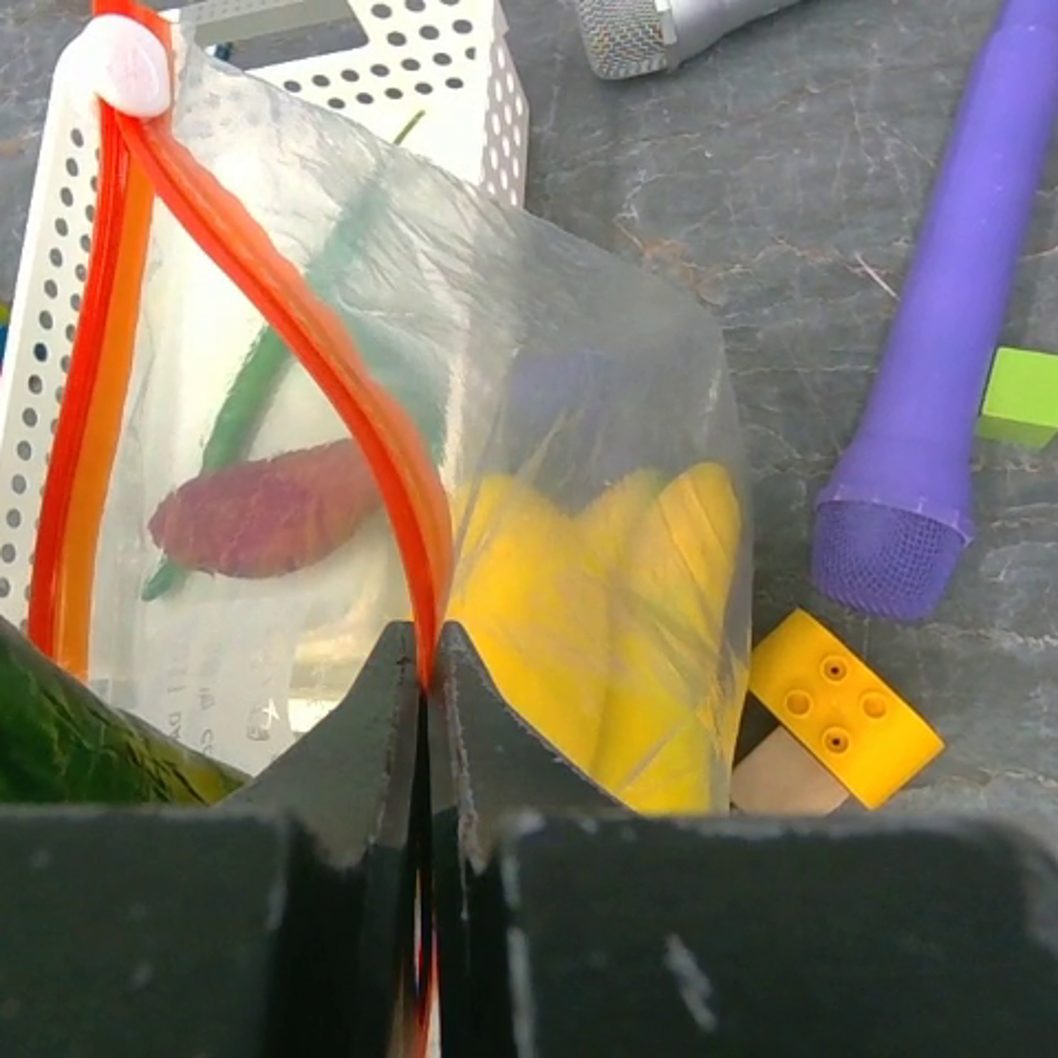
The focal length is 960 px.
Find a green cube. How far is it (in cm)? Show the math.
Pixel: (1034, 375)
Opposite edges: (1016, 443), (1037, 353)
Span in pixels = sqrt((1037 - 1016)^2 + (443 - 353)^2) = 92 px
Actual span ≈ 3.0 cm
Depth = focal length * actual span / span in pixels = 960 * 3.0 / 92 = 31.3 cm
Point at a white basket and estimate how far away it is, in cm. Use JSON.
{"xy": [430, 65], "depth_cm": 40.7}
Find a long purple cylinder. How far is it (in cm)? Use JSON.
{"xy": [911, 450], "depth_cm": 30.8}
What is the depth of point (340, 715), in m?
0.104
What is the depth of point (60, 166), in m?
0.424
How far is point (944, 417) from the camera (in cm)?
31.0
